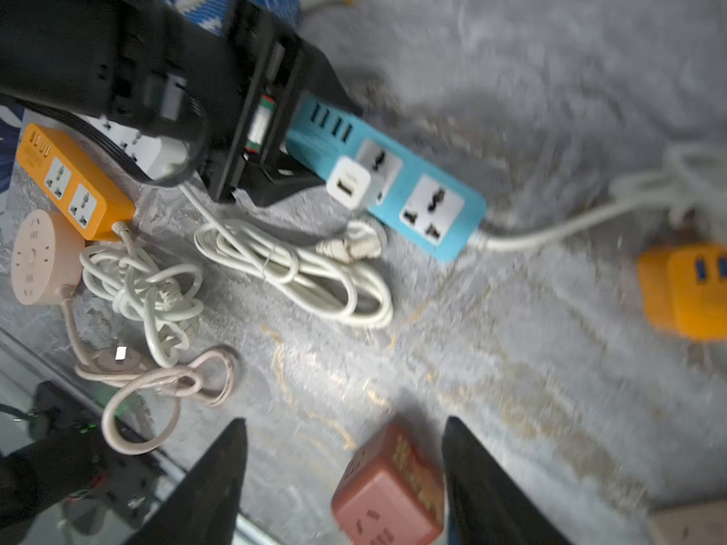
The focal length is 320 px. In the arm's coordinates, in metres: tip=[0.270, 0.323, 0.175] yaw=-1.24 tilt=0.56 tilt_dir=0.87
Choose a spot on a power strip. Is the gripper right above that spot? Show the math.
Power strip: at (314, 142)
Where the gripper would land: (413, 327)
Offset right in the picture: about -0.072 m
Offset up in the picture: about 0.133 m
Picture right, in the arm's axes = (cos(yaw), sin(yaw)) = (cos(-1.24), sin(-1.24)) = (0.325, -0.946)
Picture up, in the arm's axes = (-sin(yaw), cos(yaw)) = (0.946, 0.325)
Move = offset right * picture right + offset up * picture up = -0.072 * (0.325, -0.946) + 0.133 * (0.946, 0.325) = (0.102, 0.111) m
Target = tip + move = (0.270, 0.323) + (0.102, 0.111) = (0.372, 0.434) m
Length of the move = sqrt(0.102^2 + 0.111^2) = 0.151 m
Lined up (within 0.02 m)? 0.151 >= 0.02, so no
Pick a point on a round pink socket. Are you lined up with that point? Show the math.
Round pink socket: at (41, 259)
Where the gripper would land: (413, 327)
Offset right in the picture: about -0.385 m
Offset up in the picture: about 0.046 m
Picture right, in the arm's axes = (cos(yaw), sin(yaw)) = (cos(-1.24), sin(-1.24)) = (0.325, -0.946)
Picture up, in the arm's axes = (-sin(yaw), cos(yaw)) = (0.946, 0.325)
Move = offset right * picture right + offset up * picture up = -0.385 * (0.325, -0.946) + 0.046 * (0.946, 0.325) = (-0.082, 0.379) m
Target = tip + move = (0.270, 0.323) + (-0.082, 0.379) = (0.188, 0.702) m
Length of the move = sqrt((-0.082)^2 + 0.379^2) = 0.388 m
Lined up (within 0.02 m)? 0.388 >= 0.02, so no
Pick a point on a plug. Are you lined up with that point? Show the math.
Plug: at (349, 183)
Where the gripper would land: (413, 327)
Offset right in the picture: about -0.035 m
Offset up in the picture: about 0.096 m
Picture right, in the arm's axes = (cos(yaw), sin(yaw)) = (cos(-1.24), sin(-1.24)) = (0.325, -0.946)
Picture up, in the arm's axes = (-sin(yaw), cos(yaw)) = (0.946, 0.325)
Move = offset right * picture right + offset up * picture up = -0.035 * (0.325, -0.946) + 0.096 * (0.946, 0.325) = (0.079, 0.064) m
Target = tip + move = (0.270, 0.323) + (0.079, 0.064) = (0.349, 0.387) m
Length of the move = sqrt(0.079^2 + 0.064^2) = 0.102 m
Lined up (within 0.02 m)? 0.102 >= 0.02, so no
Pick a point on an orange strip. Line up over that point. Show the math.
Orange strip: at (73, 187)
Where the gripper would land: (413, 327)
Offset right in the picture: about -0.347 m
Offset up in the picture: about 0.117 m
Picture right, in the arm's axes = (cos(yaw), sin(yaw)) = (cos(-1.24), sin(-1.24)) = (0.325, -0.946)
Picture up, in the arm's axes = (-sin(yaw), cos(yaw)) = (0.946, 0.325)
Move = offset right * picture right + offset up * picture up = -0.347 * (0.325, -0.946) + 0.117 * (0.946, 0.325) = (-0.002, 0.366) m
Target = tip + move = (0.270, 0.323) + (-0.002, 0.366) = (0.268, 0.689) m
Length of the move = sqrt((-0.002)^2 + 0.366^2) = 0.366 m
Lined up already (within 0.02 m)? 0.366 >= 0.02, so no
